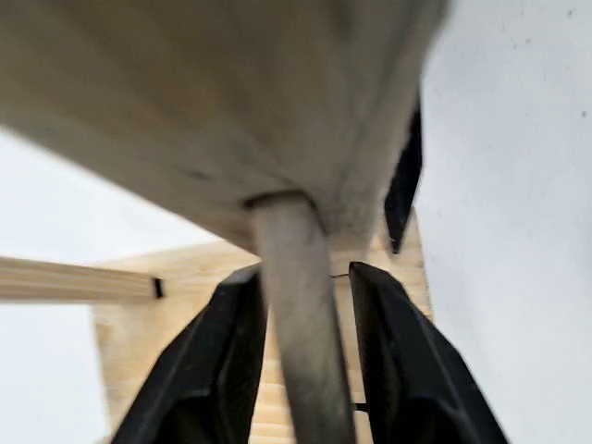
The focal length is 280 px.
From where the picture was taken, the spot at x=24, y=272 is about 13 centimeters away.
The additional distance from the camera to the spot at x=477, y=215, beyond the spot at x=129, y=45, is 15 centimeters.
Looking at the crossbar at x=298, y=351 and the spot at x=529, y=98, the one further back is the spot at x=529, y=98.
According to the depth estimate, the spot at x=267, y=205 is 6 centimeters from the camera.
